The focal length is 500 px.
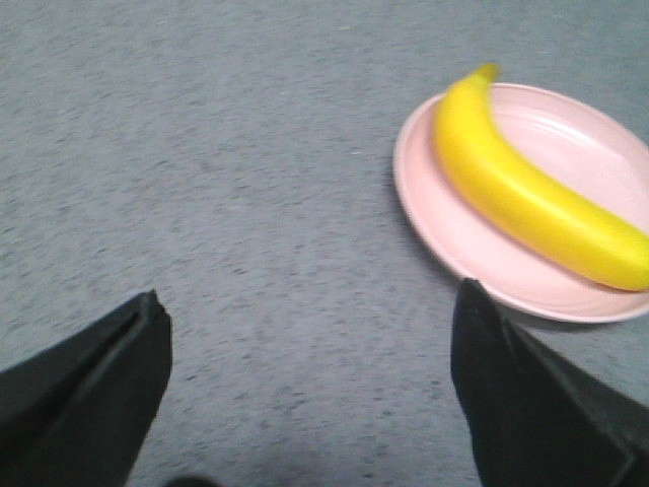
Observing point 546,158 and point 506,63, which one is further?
point 506,63

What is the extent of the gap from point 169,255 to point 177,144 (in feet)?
0.29

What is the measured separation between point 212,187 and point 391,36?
233 mm

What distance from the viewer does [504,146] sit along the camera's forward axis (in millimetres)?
317

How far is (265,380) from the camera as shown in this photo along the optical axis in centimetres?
25.5

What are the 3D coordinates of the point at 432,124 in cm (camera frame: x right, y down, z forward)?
(7.8, -7.1, 36.4)

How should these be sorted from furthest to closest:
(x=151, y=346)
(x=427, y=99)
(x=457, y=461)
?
1. (x=427, y=99)
2. (x=457, y=461)
3. (x=151, y=346)

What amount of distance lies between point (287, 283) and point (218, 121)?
5.50 inches

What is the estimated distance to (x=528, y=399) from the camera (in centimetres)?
8.6

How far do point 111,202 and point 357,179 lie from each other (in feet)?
0.52

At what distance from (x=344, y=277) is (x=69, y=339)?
21.8 centimetres

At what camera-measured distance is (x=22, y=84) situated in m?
0.35

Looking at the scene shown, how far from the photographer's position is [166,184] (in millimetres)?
319

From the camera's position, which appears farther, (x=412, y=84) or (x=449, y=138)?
(x=412, y=84)

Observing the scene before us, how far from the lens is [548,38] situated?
482 mm

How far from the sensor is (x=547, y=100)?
0.38 metres

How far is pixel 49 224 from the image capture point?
11.46 inches

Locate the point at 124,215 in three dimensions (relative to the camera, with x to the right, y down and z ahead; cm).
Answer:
(-12.1, -0.3, 30.1)

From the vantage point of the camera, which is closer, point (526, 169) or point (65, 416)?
point (65, 416)

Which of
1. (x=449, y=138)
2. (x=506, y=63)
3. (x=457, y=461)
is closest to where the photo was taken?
(x=457, y=461)

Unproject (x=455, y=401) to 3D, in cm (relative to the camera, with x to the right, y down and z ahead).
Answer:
(6.8, 9.5, 26.2)

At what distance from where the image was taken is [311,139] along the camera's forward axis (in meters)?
0.36

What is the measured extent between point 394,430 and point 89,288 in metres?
0.18
